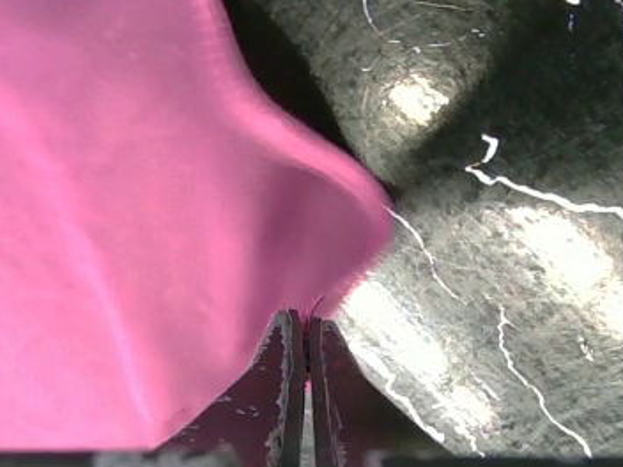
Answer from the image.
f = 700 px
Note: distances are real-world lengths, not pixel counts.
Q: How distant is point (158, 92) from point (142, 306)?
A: About 0.073 meters.
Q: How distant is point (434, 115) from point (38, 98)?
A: About 0.116 meters.
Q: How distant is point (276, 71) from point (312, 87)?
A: About 0.010 meters.
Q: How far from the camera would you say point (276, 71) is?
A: About 0.167 meters from the camera.
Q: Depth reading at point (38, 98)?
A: Somewhere near 0.200 meters.
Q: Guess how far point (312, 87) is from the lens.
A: Roughly 0.166 meters.
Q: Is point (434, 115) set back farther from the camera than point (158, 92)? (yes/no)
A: No
